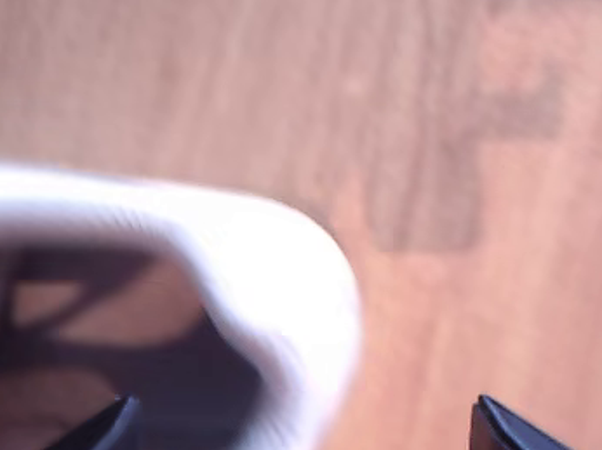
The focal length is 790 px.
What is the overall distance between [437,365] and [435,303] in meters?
0.019

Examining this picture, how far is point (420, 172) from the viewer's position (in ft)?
0.783

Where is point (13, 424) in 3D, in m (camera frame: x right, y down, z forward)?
(-0.088, 0.061, 0.240)

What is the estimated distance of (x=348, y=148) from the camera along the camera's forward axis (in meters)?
0.240

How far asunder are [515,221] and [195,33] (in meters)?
0.112

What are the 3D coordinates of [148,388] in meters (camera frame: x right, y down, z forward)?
(-0.046, 0.050, 0.237)

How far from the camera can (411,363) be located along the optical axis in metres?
0.238

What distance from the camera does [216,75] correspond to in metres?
0.242

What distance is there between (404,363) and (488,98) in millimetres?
84

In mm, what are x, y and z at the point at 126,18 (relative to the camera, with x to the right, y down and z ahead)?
(-53, -63, 243)

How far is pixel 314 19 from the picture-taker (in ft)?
0.791

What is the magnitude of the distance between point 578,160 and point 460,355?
2.67 inches

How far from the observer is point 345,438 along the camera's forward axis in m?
0.238

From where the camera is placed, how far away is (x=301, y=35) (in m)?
0.241

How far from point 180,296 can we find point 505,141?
0.355 ft

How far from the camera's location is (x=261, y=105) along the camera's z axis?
241 mm

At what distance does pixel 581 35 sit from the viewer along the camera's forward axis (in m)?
0.238

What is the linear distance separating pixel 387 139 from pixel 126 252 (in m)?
0.086
